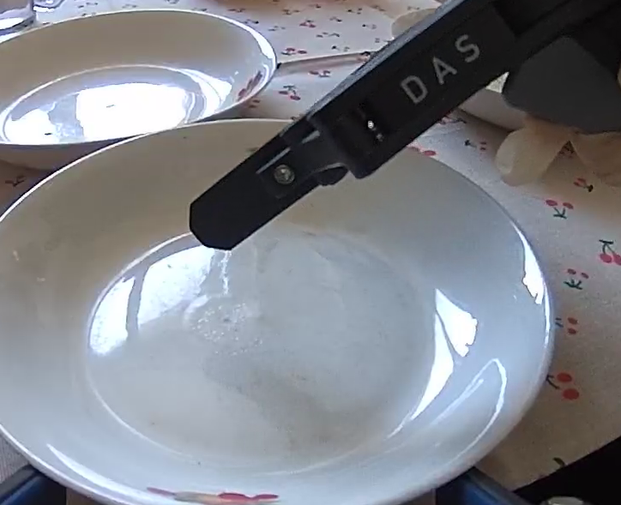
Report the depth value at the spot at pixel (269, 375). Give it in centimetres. 18.1 centimetres
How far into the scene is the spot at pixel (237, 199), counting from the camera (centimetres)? 16.1 centimetres
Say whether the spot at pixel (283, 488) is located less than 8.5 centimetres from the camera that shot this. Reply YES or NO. NO
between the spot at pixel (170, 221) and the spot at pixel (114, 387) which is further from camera The spot at pixel (170, 221)
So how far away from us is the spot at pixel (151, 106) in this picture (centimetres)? 33.9 centimetres
